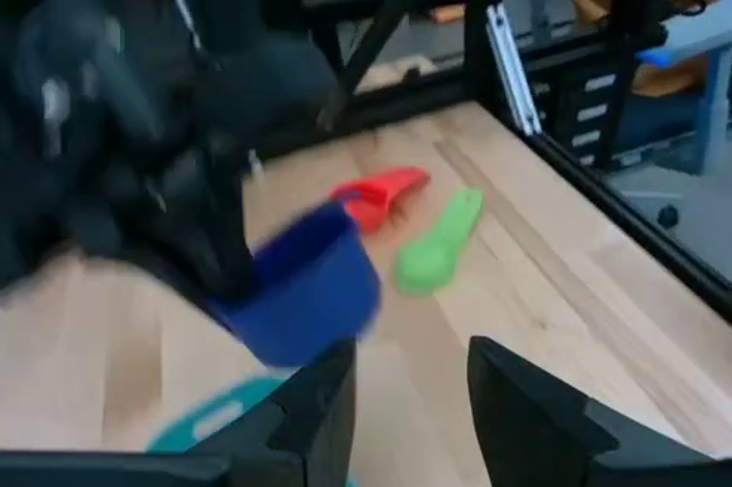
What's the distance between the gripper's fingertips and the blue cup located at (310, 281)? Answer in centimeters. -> Roughly 8.9 cm.
